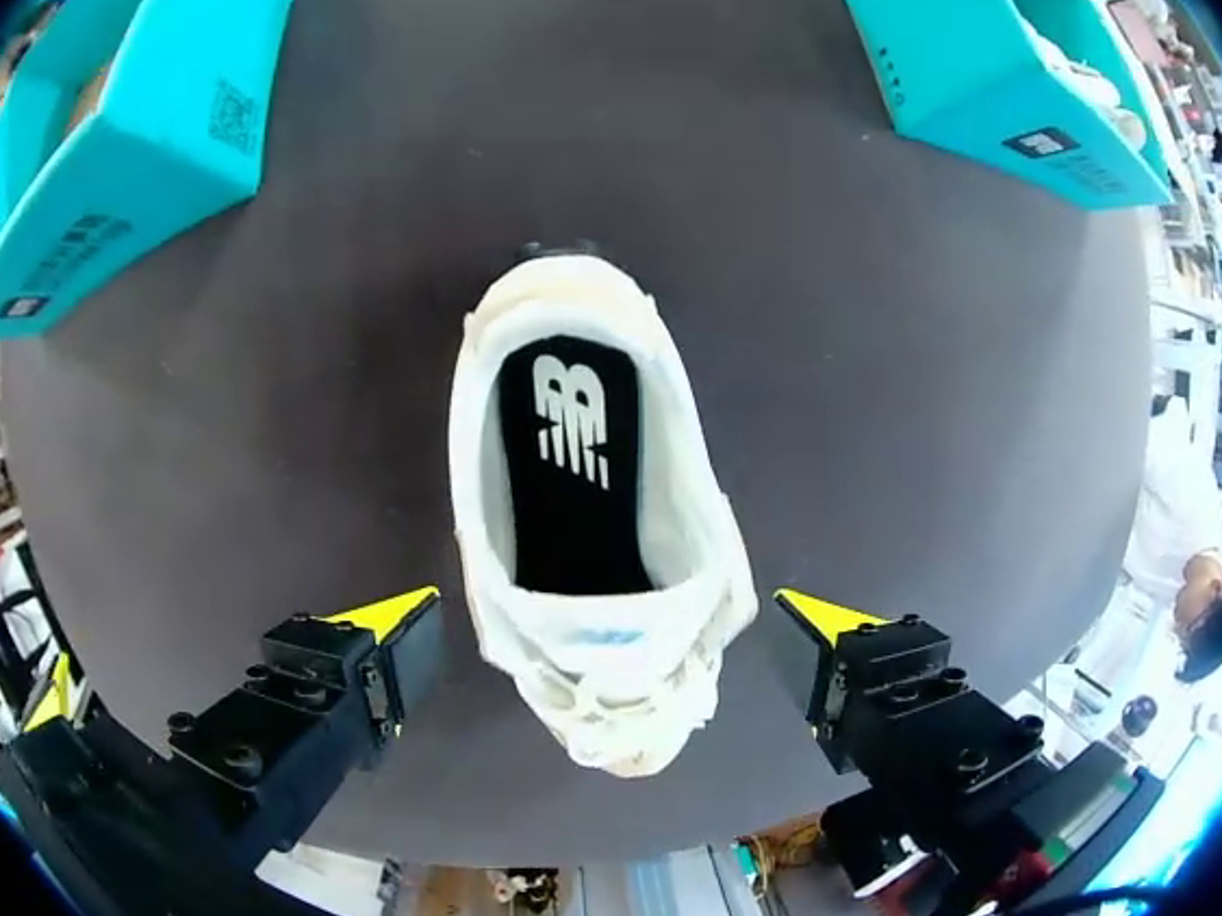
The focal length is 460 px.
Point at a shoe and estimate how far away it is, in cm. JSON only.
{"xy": [600, 539], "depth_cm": 20.5}
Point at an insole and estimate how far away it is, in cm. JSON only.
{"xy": [569, 391], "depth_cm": 18.6}
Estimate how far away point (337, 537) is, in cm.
23.2
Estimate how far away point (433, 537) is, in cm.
23.8
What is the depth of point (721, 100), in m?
0.205
